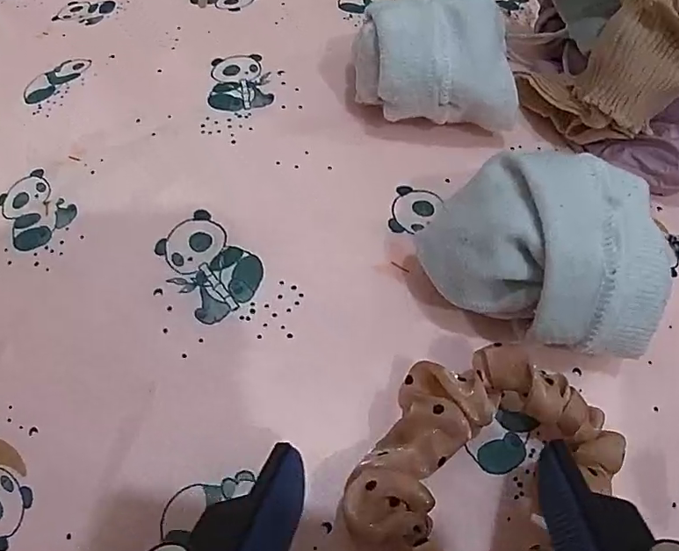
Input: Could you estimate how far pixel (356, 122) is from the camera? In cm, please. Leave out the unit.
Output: 19.1
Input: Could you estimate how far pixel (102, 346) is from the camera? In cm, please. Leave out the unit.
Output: 14.0
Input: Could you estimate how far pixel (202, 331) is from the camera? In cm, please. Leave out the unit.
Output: 14.5
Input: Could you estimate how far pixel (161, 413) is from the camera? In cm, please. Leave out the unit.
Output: 13.2
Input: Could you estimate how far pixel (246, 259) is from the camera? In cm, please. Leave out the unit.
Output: 15.7
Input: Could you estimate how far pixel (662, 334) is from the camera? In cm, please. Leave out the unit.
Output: 15.3
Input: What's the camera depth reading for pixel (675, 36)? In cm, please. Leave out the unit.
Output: 14.7
